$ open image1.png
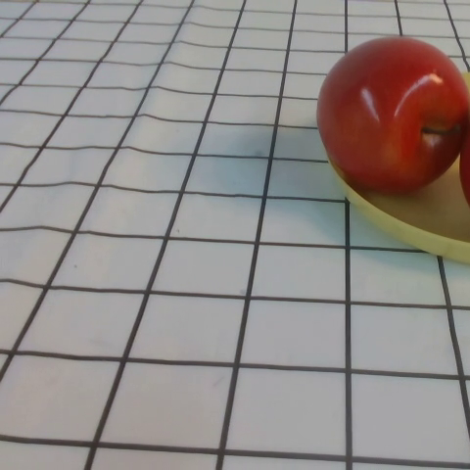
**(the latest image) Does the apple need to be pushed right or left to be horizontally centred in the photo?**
left

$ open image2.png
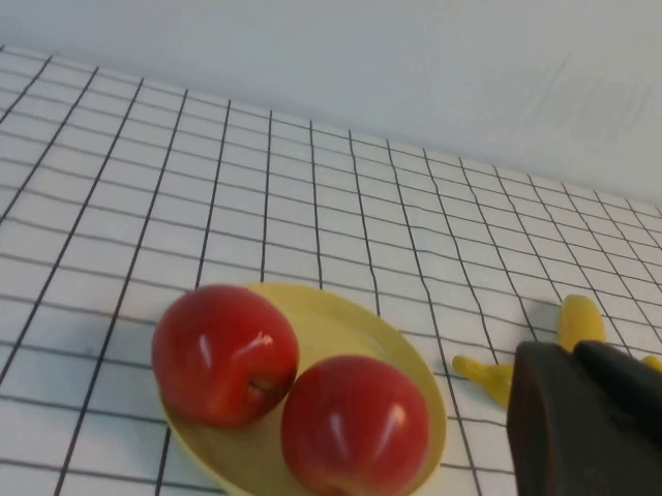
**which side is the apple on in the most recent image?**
left

